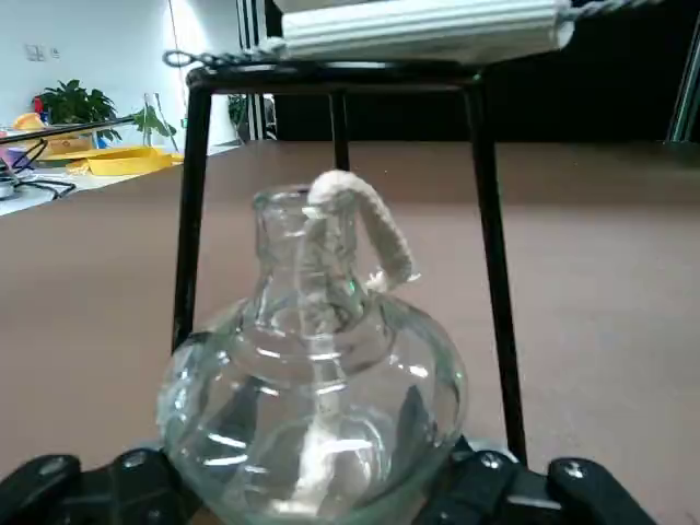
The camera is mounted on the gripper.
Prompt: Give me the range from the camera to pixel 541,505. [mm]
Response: about 87 mm

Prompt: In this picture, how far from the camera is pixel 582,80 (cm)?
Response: about 111 cm

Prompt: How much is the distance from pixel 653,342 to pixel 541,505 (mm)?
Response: about 178 mm

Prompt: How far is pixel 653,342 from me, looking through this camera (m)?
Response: about 0.22 m

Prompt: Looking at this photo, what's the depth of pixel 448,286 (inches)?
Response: about 11 in

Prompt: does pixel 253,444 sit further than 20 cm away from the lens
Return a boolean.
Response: false

